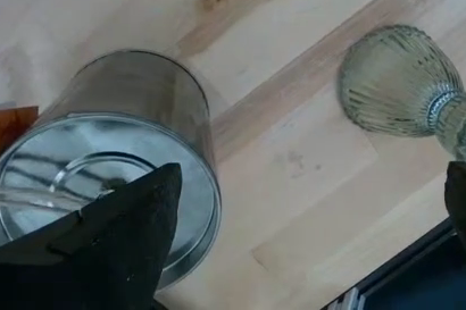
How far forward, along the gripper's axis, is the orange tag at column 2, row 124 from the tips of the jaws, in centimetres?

1.7cm

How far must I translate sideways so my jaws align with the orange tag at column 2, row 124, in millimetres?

101mm to the left

